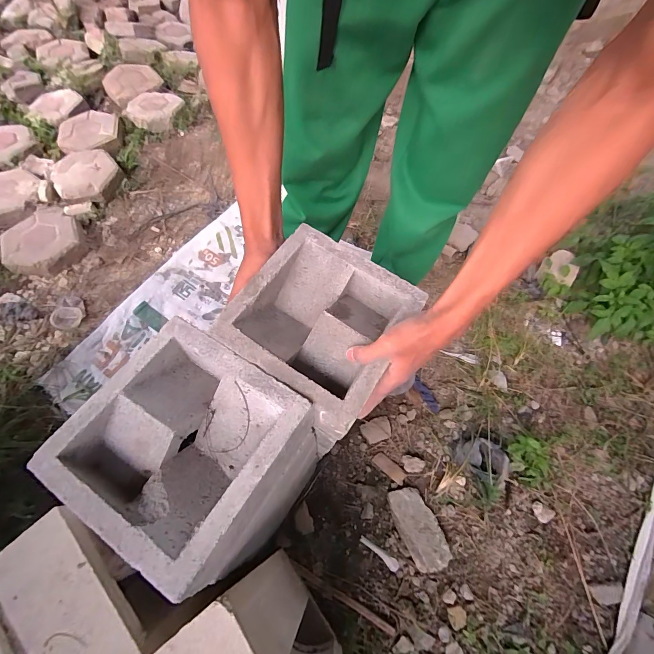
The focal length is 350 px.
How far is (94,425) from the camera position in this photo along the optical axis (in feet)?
1.16

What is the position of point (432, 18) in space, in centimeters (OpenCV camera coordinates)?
(12.7, -37.2, 42.0)

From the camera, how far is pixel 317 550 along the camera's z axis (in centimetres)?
70.4

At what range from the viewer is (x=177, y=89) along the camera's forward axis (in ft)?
4.55

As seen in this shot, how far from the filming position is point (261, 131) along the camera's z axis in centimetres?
37.6

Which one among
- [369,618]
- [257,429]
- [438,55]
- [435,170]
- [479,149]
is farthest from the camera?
[369,618]

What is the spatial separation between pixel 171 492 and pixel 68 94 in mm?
1597

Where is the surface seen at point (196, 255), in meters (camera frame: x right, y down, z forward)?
(-0.393, -0.217, 1.050)

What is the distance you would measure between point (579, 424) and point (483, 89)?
2.474ft

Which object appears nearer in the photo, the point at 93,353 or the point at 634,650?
the point at 634,650

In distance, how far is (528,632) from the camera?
0.64 meters

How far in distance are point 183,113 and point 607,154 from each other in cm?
140.7

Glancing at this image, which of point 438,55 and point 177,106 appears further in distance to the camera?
point 177,106

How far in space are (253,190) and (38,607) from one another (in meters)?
0.50

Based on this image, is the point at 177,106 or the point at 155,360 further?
the point at 177,106

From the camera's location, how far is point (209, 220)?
3.692ft

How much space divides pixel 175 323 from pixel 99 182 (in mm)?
1022

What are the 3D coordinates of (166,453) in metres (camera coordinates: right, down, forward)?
(-0.165, 0.130, 0.359)

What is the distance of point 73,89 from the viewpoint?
4.226 ft

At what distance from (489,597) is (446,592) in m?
0.08

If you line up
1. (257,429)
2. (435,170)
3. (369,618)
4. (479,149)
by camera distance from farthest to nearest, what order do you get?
(369,618), (435,170), (479,149), (257,429)

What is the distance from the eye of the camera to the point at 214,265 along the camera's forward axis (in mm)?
1037

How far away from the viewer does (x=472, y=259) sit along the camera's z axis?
13.84 inches
